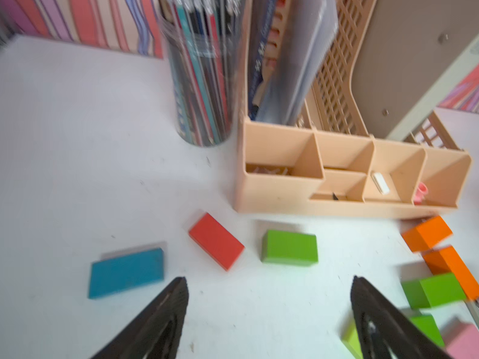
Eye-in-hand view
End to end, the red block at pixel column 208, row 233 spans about two inches.
